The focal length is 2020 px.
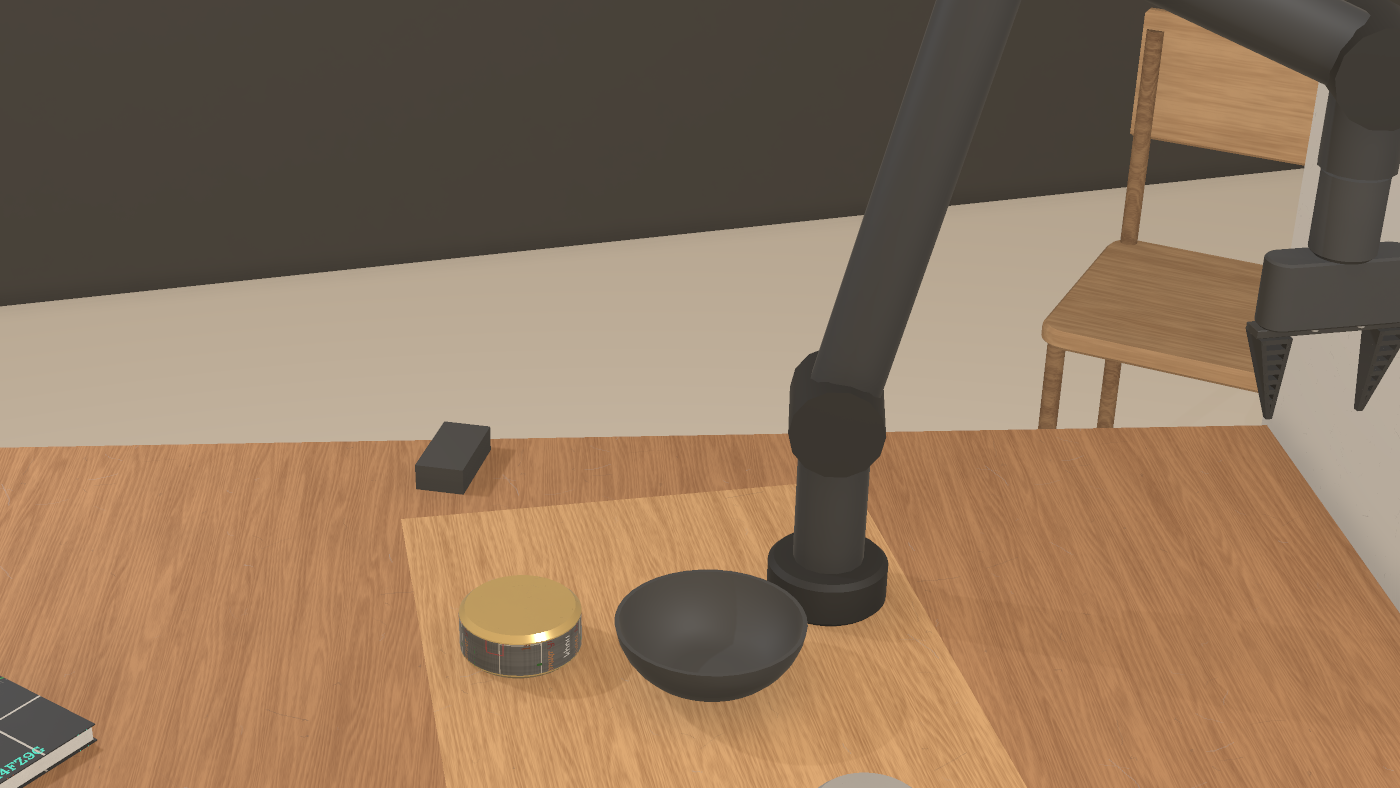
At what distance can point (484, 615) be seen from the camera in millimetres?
1386

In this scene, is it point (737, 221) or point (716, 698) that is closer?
point (716, 698)

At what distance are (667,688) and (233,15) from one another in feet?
9.729

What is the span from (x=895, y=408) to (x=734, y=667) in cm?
242.7

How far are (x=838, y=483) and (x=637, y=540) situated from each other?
0.673 ft

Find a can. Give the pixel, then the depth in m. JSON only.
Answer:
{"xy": [520, 626], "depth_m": 1.375}

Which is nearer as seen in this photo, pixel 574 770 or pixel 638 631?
pixel 574 770

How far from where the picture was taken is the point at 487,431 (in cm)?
165.5

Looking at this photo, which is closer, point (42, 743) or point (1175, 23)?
point (42, 743)

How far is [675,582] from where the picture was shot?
1.422 m

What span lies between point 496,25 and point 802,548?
2910 millimetres

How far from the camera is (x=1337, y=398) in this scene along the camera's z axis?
5.212ft

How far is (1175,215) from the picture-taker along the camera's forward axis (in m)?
4.700

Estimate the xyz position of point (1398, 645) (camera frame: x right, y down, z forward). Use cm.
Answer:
(49.9, 18.0, 144.2)

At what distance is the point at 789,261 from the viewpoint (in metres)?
4.404

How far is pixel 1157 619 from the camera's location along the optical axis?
1.465m

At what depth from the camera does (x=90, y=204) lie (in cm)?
407.1

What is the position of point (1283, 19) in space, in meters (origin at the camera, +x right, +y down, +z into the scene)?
(0.360, -0.231, 1.246)
